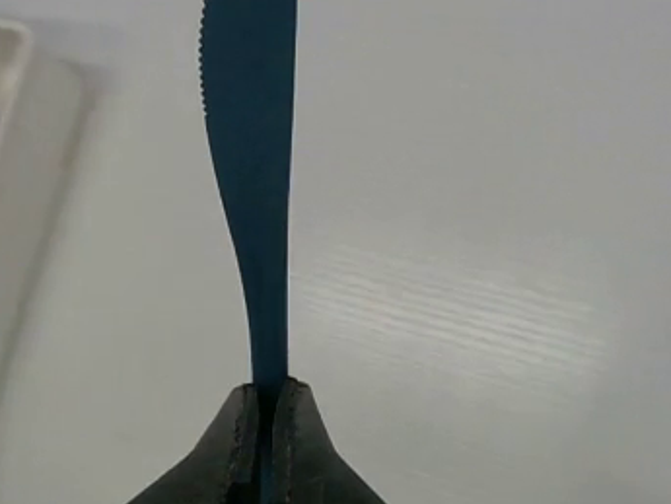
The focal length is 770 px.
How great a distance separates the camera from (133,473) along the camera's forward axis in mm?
420

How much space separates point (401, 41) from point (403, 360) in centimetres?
16.3

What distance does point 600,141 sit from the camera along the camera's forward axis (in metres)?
0.350

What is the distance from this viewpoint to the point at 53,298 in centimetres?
47.0

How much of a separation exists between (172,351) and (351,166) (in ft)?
0.467

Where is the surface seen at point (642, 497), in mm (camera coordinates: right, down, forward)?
(126, 100, 312)

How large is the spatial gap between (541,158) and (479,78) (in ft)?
0.172

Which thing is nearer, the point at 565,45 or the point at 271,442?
the point at 271,442

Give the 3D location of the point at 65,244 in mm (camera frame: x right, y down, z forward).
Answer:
(-169, -5, 475)

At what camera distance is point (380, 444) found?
0.363 m

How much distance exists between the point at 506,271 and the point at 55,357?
10.88 inches

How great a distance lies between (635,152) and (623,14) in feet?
0.214

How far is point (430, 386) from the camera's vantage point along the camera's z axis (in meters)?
0.359

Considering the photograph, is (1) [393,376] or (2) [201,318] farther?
(2) [201,318]

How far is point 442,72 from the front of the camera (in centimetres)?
38.9

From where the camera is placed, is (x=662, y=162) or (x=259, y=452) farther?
(x=662, y=162)

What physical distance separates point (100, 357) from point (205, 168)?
127mm

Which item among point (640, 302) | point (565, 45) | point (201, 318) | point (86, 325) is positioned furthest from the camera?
point (86, 325)

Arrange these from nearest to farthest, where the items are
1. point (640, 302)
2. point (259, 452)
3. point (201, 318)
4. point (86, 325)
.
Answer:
point (259, 452), point (640, 302), point (201, 318), point (86, 325)

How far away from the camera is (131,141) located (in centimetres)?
46.9

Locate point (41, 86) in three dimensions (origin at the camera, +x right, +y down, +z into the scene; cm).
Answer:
(-17.1, -9.6, 44.6)

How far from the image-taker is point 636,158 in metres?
0.342

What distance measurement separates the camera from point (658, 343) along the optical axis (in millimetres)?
323
